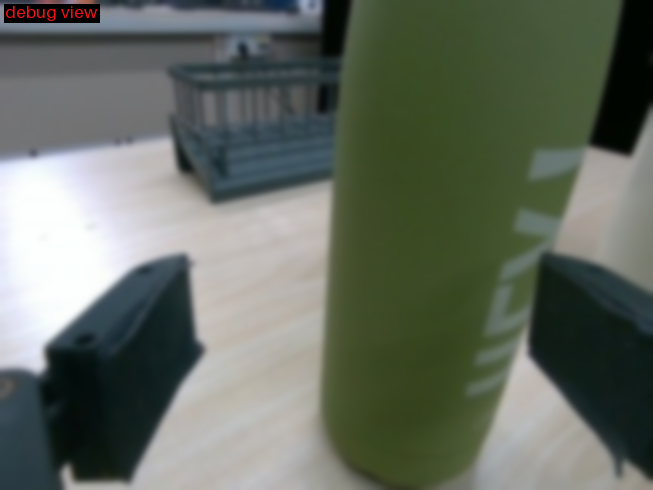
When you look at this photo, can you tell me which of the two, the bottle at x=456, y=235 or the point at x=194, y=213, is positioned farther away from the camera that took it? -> The point at x=194, y=213.
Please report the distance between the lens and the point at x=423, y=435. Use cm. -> About 14.4 centimetres.
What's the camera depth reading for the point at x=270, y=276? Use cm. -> About 29.0 centimetres.
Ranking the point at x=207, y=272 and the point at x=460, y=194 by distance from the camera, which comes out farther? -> The point at x=207, y=272.
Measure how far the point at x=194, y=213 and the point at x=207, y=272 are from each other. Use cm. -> About 9.5 centimetres.
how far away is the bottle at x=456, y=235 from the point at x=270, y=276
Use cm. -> About 19.5 centimetres.
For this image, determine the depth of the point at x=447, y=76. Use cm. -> About 9.5 centimetres.
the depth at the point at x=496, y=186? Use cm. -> About 10.3 centimetres.
